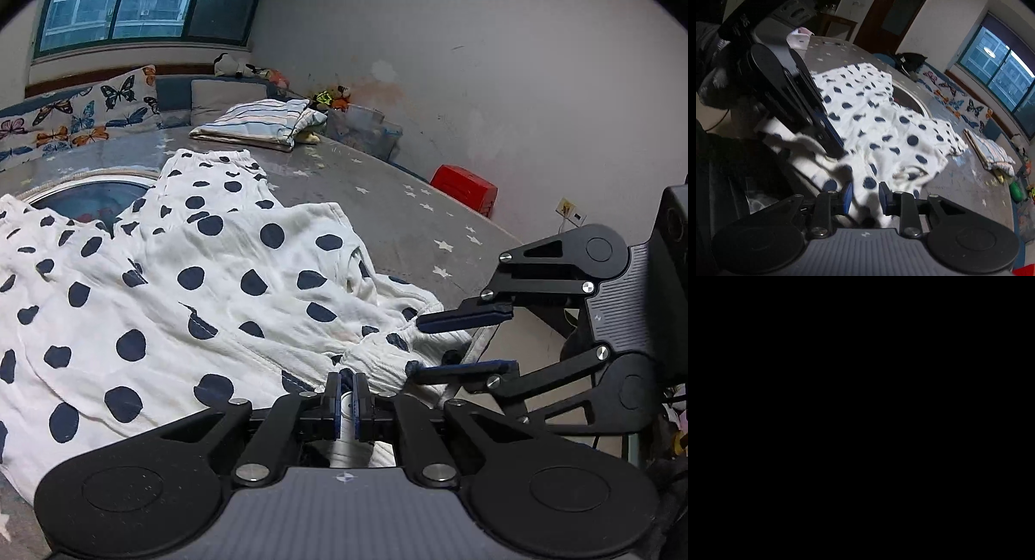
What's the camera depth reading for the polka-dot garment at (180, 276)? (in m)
~0.209 m
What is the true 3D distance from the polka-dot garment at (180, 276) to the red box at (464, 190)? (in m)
~1.421 m
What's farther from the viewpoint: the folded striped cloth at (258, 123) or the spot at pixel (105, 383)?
The folded striped cloth at (258, 123)
